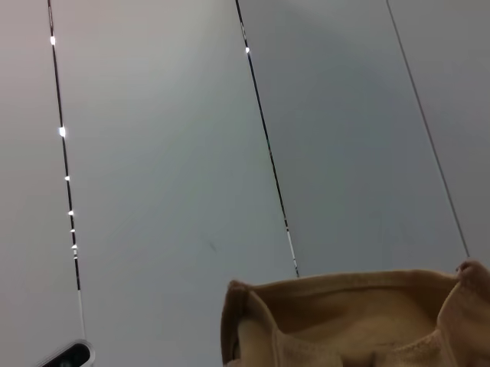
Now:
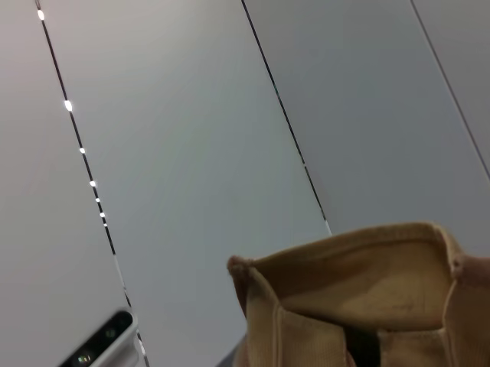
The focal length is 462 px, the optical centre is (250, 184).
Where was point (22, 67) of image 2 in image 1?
[23, 87]
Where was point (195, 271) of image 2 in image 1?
[160, 319]
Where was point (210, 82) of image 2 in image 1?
[206, 131]
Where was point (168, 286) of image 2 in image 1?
[129, 332]
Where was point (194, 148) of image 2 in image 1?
[181, 193]
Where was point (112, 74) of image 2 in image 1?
[112, 108]
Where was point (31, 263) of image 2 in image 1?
out of view
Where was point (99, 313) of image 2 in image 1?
[50, 350]
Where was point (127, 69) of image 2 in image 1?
[128, 106]
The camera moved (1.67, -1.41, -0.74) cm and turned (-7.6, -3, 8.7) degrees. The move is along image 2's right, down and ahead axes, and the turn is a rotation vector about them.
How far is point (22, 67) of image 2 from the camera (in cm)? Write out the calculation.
Match in image 1: (23, 87)
Lens distortion: small
Corrected for the turn = (23, 87) rotated by (7.6, 3, -8.7) degrees = (29, 59)
Shift in y = 59 - 67 = -8 px, too small to triangulate
Depth by eye ≈ 82.8 cm
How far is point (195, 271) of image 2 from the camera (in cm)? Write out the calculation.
Match in image 1: (160, 319)
Lens distortion: small
Corrected for the turn = (160, 319) rotated by (7.6, 3, -8.7) degrees = (203, 264)
Shift in x = 203 - 195 = 8 px, too small to triangulate
Depth by eye ≈ 84.9 cm
